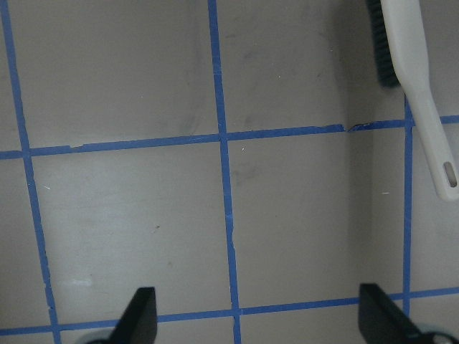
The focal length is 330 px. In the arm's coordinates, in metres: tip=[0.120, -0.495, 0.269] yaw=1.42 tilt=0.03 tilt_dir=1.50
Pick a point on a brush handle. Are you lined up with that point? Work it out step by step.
Brush handle: pixel (402, 13)
Going straight down, the gripper lands at: (234, 198)
Offset right in the picture ≈ 0.179 m
Offset up in the picture ≈ 0.205 m
Picture right, in the arm's axes = (cos(yaw), sin(yaw)) = (cos(1.42), sin(1.42)) = (0.150, 0.989)
Picture up, in the arm's axes = (-sin(yaw), cos(yaw)) = (-0.989, 0.150)
Move = offset right * picture right + offset up * picture up = 0.179 * (0.150, 0.989) + 0.205 * (-0.989, 0.150) = (-0.176, 0.208) m
Target = tip + move = (0.120, -0.495) + (-0.176, 0.208) = (-0.056, -0.287) m
Length of the move = sqrt((-0.176)^2 + 0.208^2) = 0.272 m
Lined up (within 0.02 m)? 0.272 >= 0.02, so no
